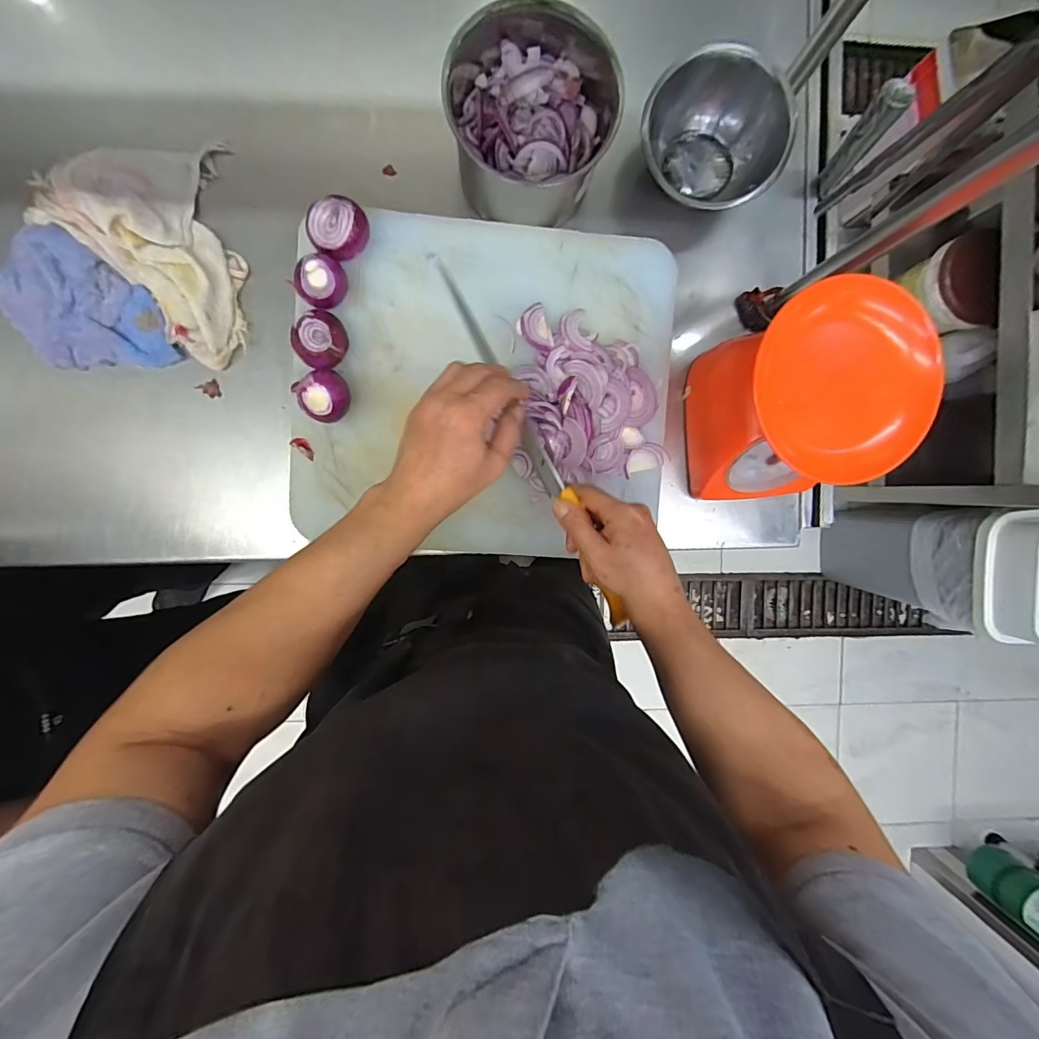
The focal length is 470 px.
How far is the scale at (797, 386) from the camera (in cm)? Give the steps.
Endpoints: (685, 387), (944, 386)
Actual size ≈ 24.8 cm
Size in pixels = √((944 - 685)² + (387 - 386)²) = 259 px
Distance from the camera = focal length × actual size / size in pixels = 470 × 24.8 / 259 = 45.0 cm
